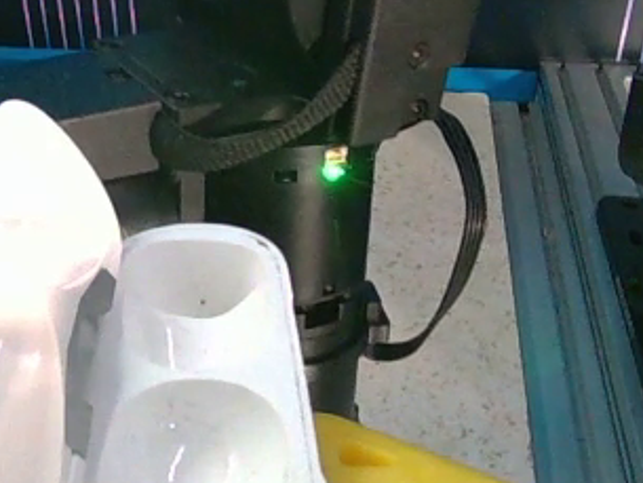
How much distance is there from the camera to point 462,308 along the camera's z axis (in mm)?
478

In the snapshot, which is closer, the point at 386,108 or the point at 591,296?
the point at 386,108

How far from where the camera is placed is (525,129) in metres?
0.662

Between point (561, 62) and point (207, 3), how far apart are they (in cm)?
57.2

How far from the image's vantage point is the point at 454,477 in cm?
8.1

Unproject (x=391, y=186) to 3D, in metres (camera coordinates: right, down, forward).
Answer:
(0.046, -0.038, 0.573)

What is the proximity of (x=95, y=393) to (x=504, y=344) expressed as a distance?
39.9cm

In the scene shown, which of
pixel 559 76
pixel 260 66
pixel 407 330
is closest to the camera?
pixel 260 66

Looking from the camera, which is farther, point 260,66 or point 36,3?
point 36,3

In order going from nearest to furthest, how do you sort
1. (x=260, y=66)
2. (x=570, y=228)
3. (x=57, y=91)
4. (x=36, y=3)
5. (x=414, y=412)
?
(x=57, y=91)
(x=260, y=66)
(x=414, y=412)
(x=570, y=228)
(x=36, y=3)

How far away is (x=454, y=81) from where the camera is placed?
2.408 feet

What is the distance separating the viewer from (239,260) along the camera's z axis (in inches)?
3.61

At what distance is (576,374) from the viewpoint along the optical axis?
45.5 centimetres

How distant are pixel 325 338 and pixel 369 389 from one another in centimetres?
19.6

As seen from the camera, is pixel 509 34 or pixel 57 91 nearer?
pixel 57 91

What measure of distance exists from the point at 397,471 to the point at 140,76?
0.132 metres

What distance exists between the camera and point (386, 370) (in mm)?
440

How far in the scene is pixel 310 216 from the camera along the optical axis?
21.8cm

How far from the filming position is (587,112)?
0.654 meters

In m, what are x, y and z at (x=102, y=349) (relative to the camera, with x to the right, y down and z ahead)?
(-0.022, 0.011, 0.082)

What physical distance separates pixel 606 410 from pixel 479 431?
0.227ft

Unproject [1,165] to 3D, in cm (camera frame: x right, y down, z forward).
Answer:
(-3.2, -0.7, 7.8)

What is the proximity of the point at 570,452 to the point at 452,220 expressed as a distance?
17.2 cm
